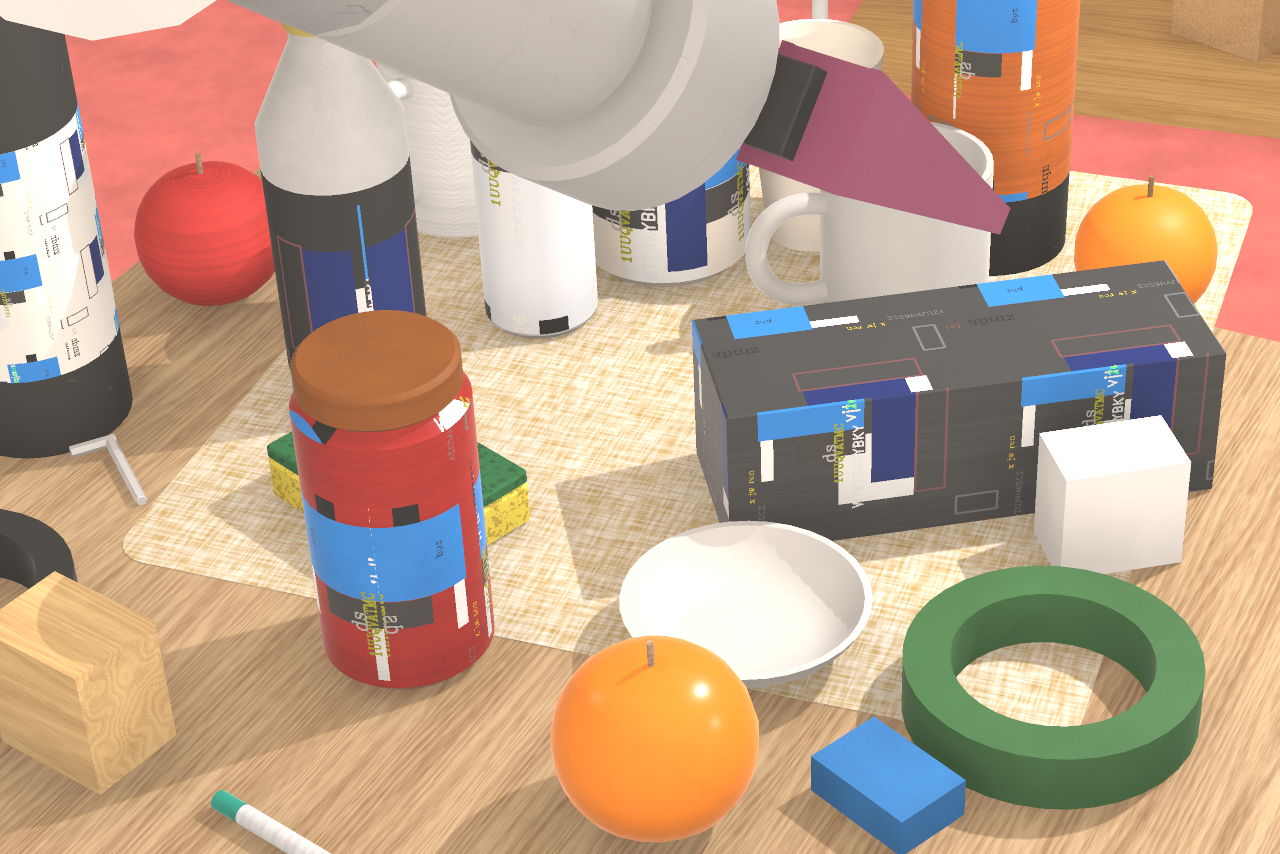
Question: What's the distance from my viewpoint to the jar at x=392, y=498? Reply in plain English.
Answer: The depth is 92.8 cm.

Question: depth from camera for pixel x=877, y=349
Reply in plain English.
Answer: Roughly 104.3 cm.

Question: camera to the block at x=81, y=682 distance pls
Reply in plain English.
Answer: Its depth is about 91.7 cm.

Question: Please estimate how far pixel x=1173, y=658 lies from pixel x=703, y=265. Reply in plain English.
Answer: Best guess: 35.2 cm.

